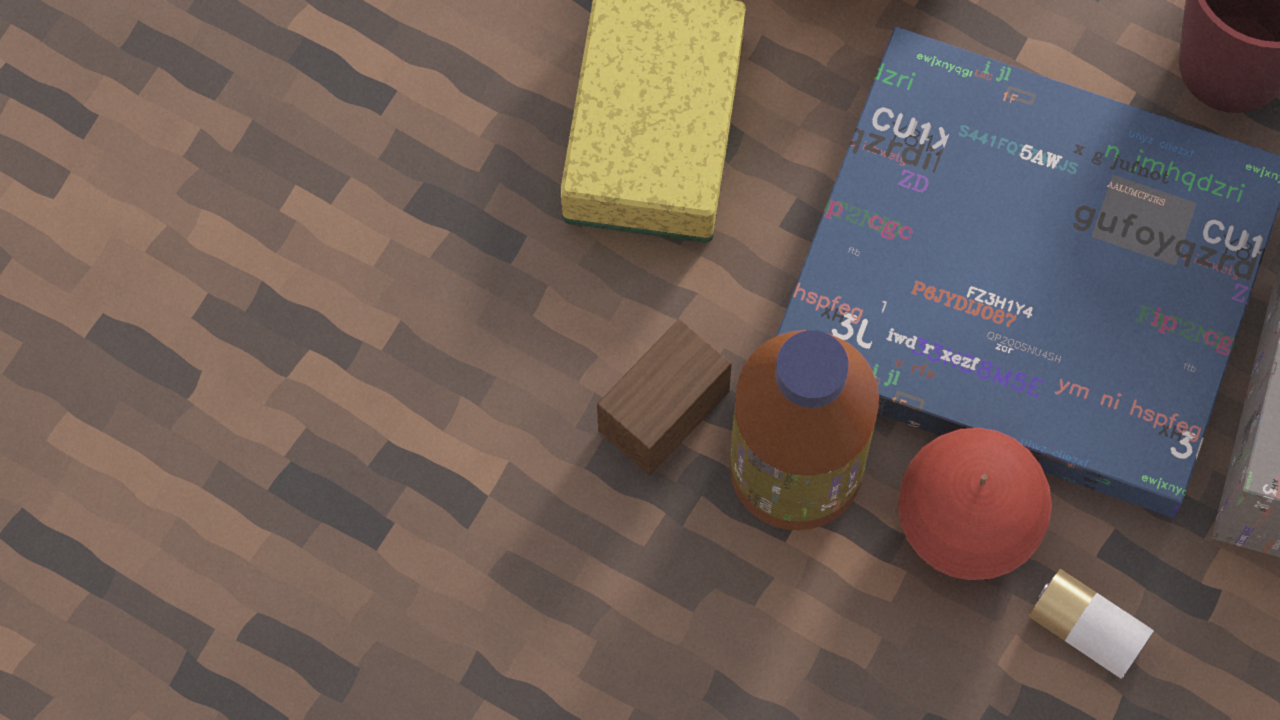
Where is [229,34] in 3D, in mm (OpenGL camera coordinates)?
(-200, 158, -1448)

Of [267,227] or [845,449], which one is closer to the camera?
[845,449]

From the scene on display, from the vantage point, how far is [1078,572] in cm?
135.8

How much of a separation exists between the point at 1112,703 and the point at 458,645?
296 millimetres

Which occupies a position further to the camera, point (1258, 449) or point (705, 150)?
point (705, 150)

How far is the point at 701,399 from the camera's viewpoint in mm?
1349

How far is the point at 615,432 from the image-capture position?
4.452ft

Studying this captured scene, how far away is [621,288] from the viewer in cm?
140.4

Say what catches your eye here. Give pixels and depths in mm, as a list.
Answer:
- battery (1090,623): 1324 mm
- sponge (653,117): 1392 mm

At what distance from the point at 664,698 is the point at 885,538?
12.6 centimetres

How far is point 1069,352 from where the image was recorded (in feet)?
4.480

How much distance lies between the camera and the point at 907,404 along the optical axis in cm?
135.8

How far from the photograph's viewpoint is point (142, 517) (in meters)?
1.367

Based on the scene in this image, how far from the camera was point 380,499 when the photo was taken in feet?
4.494

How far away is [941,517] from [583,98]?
26.4 centimetres

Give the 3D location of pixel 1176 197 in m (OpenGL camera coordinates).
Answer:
(0.251, 0.076, -1.391)

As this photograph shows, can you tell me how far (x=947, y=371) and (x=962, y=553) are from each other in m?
0.096
